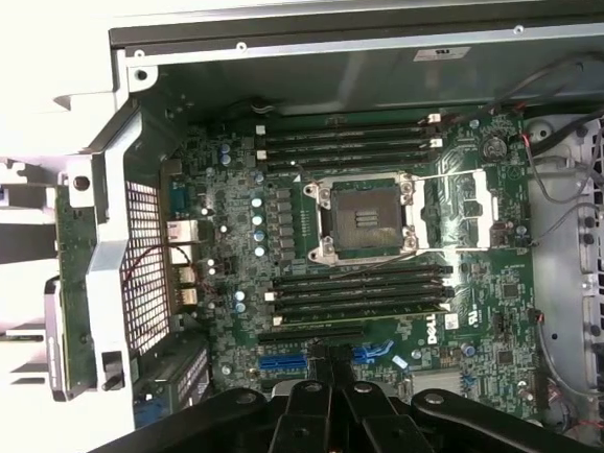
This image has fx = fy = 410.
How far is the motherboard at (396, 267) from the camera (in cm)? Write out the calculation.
Actual size ≈ 30.5 cm
Edge pixels: (173, 279), (531, 260)
Apparent size = √((531 − 173)² + (279 − 260)²) = 359 px
Distance = focal length × actual size ÷ apparent size = 410 × 30.5 ÷ 359 = 34.8 cm
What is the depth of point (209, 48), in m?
0.199
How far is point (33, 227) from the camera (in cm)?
32.7
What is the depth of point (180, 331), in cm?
32.9
